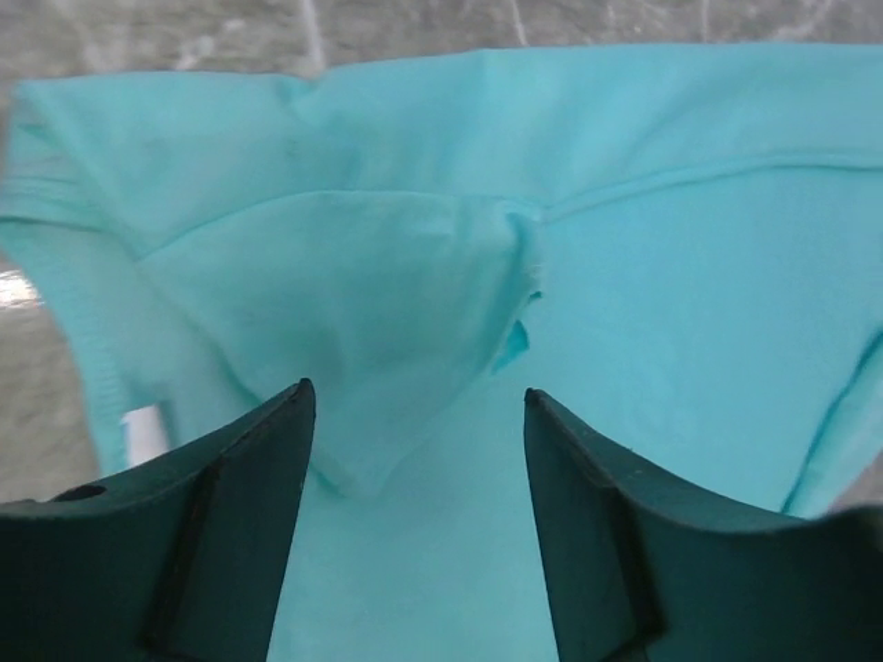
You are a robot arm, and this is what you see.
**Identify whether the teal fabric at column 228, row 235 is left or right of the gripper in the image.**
left

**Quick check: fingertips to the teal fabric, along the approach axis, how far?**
2.9 inches

